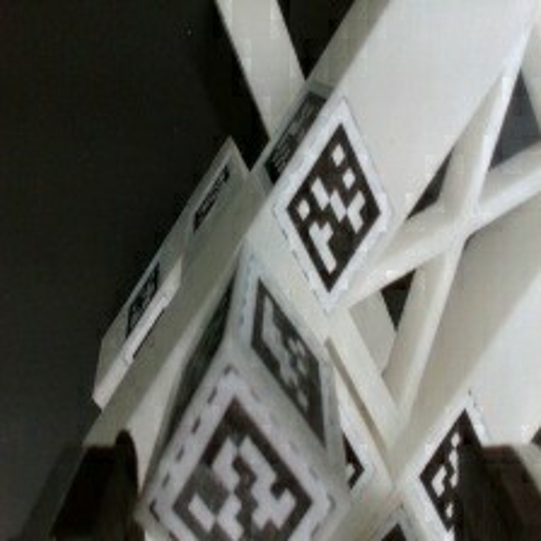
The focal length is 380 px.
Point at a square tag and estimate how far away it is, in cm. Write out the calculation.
Location: (334, 208)
Opposite edges: (284, 227), (379, 187)
Span in the image = √((379 - 284)² + (227 - 187)²) = 103 px
True span ≈ 2.8 cm
Depth = focal length · true span / span in the image = 380 · 2.8 / 103 = 10.3 cm
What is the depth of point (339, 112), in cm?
10.2
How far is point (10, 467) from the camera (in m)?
0.21
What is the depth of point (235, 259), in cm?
10.3
